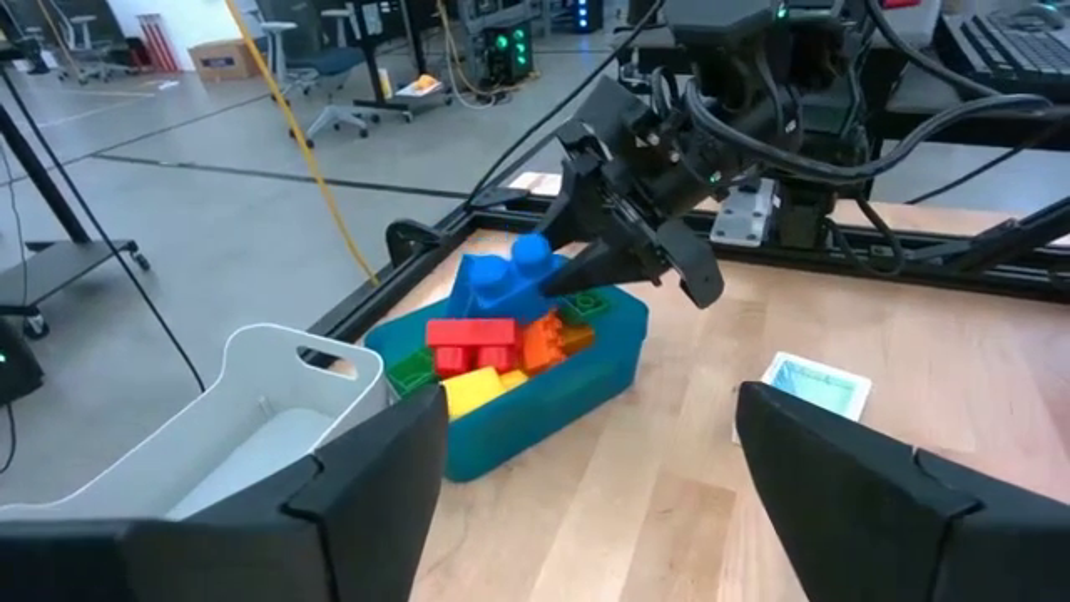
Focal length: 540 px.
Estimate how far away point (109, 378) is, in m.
1.879
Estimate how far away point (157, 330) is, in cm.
211.2
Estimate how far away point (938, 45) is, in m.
0.859
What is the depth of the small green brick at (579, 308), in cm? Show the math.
True span: about 3.6 cm
Edges: (564, 319), (600, 294)
Span in the image = sqrt((600 - 564)^2 + (319 - 294)^2) = 44 px
Depth = focal length * true span / span in the image = 540 * 3.6 / 44 = 44.2 cm
